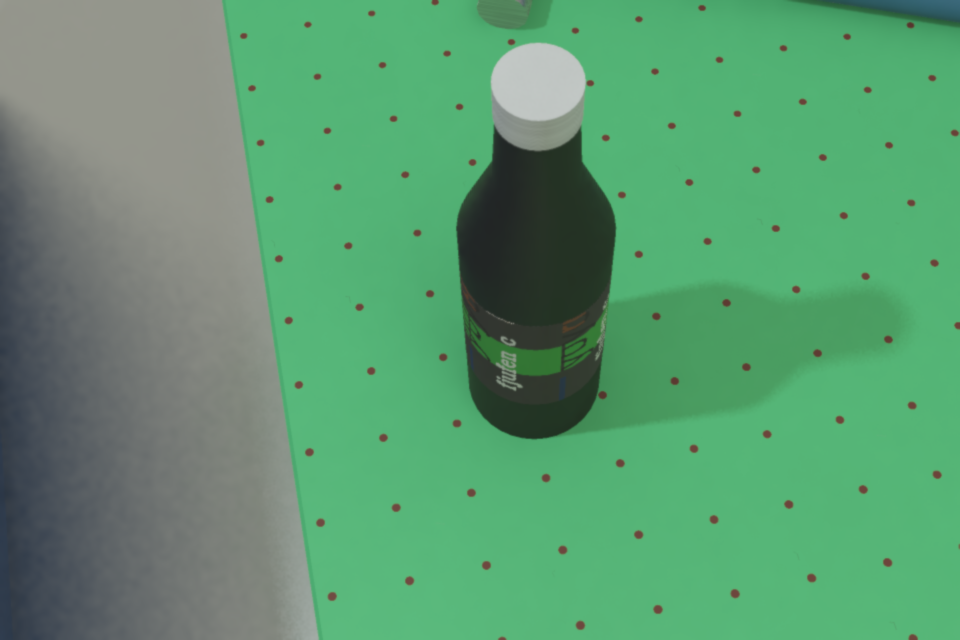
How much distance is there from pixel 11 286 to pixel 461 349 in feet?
2.81

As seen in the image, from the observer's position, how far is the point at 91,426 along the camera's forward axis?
134.7cm

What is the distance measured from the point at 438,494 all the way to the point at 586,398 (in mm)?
78

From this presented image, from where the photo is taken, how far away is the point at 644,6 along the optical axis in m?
0.77

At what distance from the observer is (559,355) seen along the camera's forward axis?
58.5 cm

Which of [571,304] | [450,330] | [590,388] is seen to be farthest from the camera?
[450,330]

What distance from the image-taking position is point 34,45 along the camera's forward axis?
1.54m

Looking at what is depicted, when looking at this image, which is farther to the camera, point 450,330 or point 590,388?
point 450,330

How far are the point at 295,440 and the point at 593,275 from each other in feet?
0.62

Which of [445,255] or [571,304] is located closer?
[571,304]

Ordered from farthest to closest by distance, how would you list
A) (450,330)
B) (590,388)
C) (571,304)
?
1. (450,330)
2. (590,388)
3. (571,304)

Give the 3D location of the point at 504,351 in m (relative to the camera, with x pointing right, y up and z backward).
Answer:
(0.010, -0.013, -0.585)

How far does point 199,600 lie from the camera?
1272 millimetres

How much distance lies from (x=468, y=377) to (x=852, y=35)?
0.911 feet

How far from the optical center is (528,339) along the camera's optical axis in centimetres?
56.9

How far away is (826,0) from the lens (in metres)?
0.76

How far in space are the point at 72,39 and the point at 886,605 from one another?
1.17 metres

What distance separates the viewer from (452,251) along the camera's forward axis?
706mm

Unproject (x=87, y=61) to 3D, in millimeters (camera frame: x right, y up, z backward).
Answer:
(-408, 269, -1530)

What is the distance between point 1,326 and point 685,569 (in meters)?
0.94

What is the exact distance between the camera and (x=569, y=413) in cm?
64.5

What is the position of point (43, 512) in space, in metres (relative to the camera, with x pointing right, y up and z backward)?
(-0.389, -0.171, -1.311)

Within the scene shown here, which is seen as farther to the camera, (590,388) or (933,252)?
(933,252)
